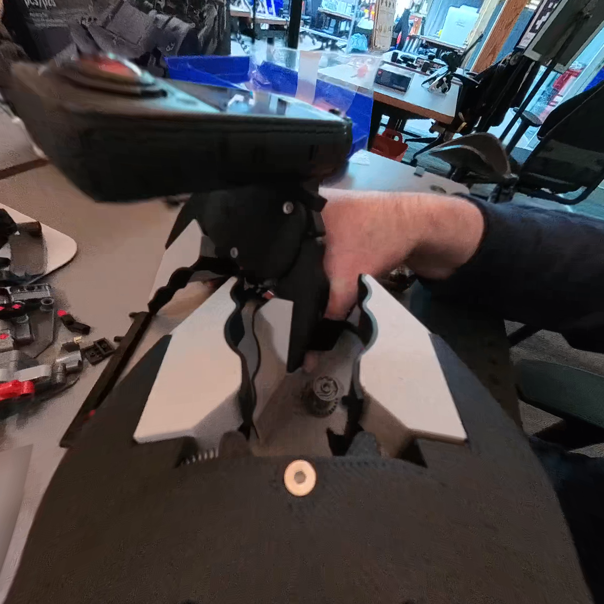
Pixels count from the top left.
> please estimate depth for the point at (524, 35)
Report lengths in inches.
67.8
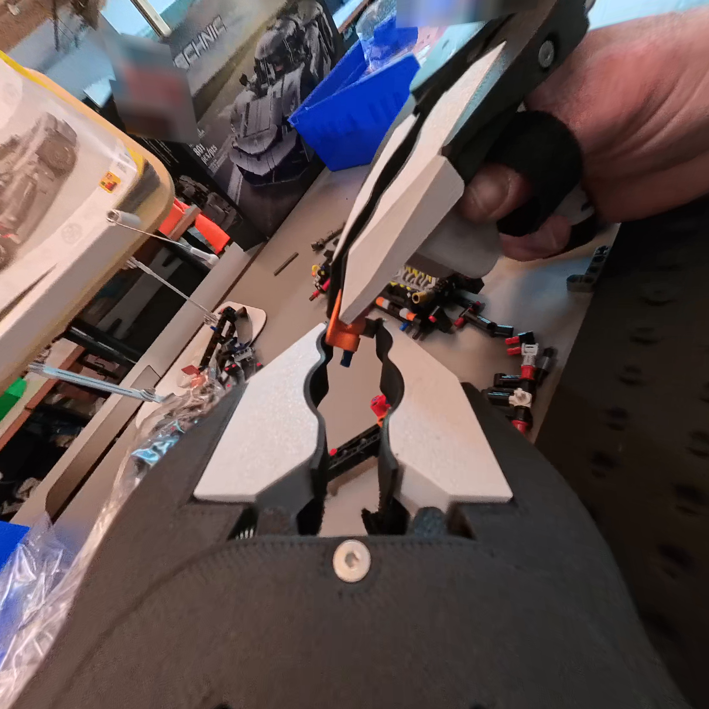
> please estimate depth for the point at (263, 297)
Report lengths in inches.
17.0
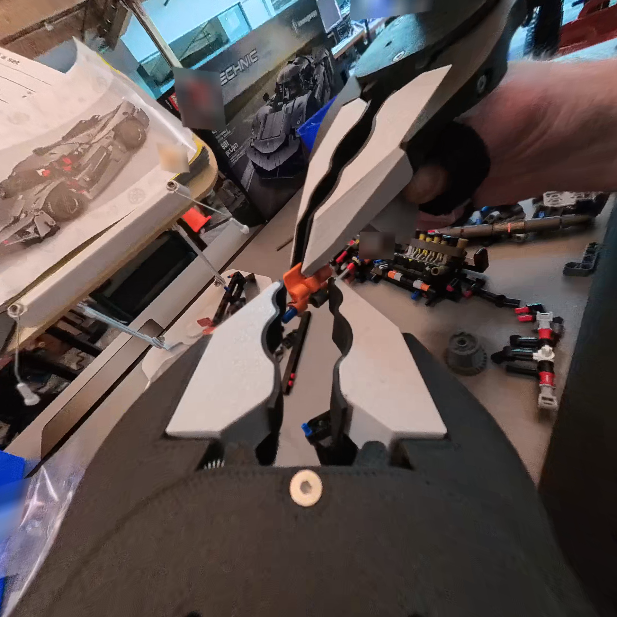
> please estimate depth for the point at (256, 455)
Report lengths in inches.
8.6
